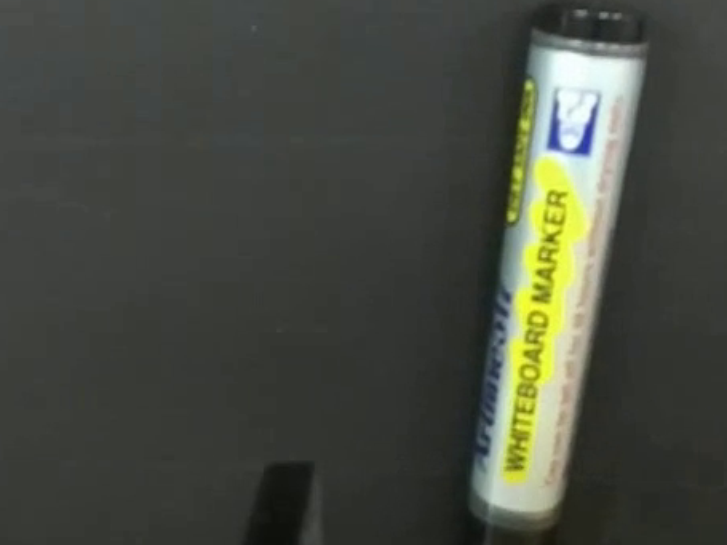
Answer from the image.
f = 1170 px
For the marker at (x=556, y=275) and pixel (x=435, y=534), which is farther from the camera?
1. the marker at (x=556, y=275) 2. pixel (x=435, y=534)
2. pixel (x=435, y=534)
